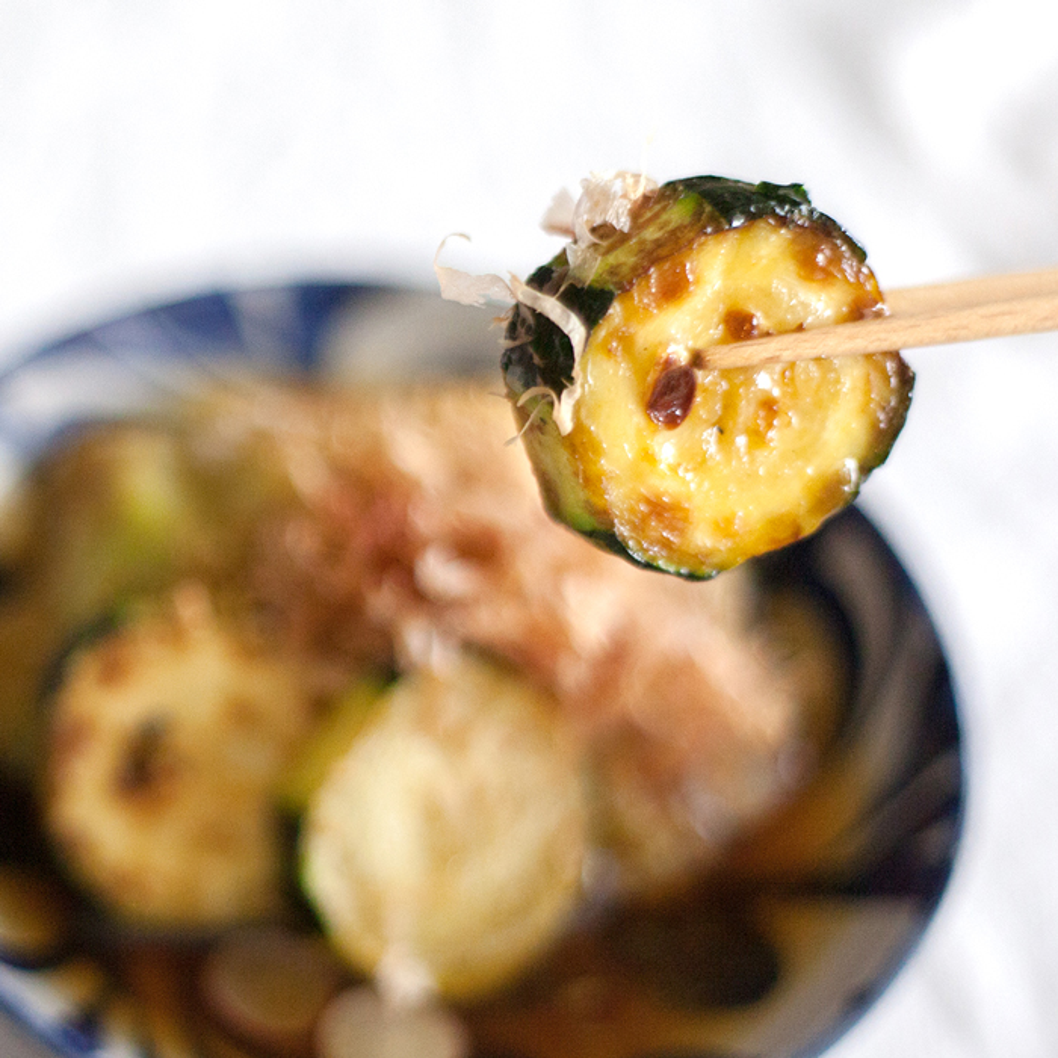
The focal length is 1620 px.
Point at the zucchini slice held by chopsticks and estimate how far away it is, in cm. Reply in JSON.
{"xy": [665, 392], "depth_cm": 16.6}
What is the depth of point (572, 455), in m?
0.17
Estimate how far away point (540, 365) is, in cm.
16.7
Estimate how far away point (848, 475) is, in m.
0.17
